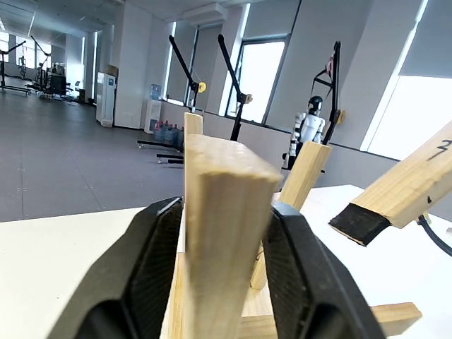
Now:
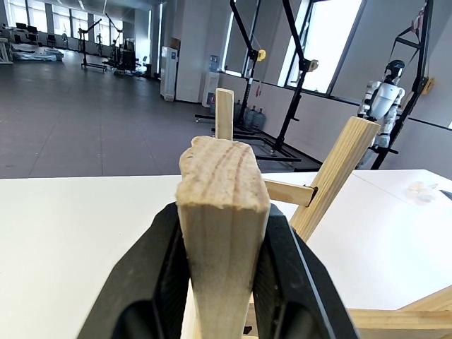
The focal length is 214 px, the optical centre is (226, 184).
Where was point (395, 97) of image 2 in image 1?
[318, 126]
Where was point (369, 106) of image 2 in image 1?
[299, 134]
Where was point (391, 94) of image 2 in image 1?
[315, 123]
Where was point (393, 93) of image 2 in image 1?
[316, 123]
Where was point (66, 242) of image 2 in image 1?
out of view
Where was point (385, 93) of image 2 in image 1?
[310, 123]
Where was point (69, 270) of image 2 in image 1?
out of view
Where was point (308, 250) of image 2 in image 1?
on the gripper
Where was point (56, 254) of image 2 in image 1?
out of view
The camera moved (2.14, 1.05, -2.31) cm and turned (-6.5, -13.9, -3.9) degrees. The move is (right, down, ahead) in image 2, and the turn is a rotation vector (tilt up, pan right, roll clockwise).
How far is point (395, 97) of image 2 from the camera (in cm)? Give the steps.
Match in image 1: (318, 126)
Lens distortion: small
Without the rotation = (318, 126) rotated by (6.5, 13.9, 3.9) degrees = (400, 97)
Disparity in x = 400 - 395 = 5 px, too small to triangulate
Depth ~ 181.3 cm
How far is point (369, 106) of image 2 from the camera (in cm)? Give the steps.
Match in image 1: (299, 134)
Lens distortion: small
Without the rotation = (299, 134) rotated by (6.5, 13.9, 3.9) degrees = (373, 107)
Disparity in x = 373 - 369 = 4 px, too small to triangulate
Depth ~ 185.8 cm
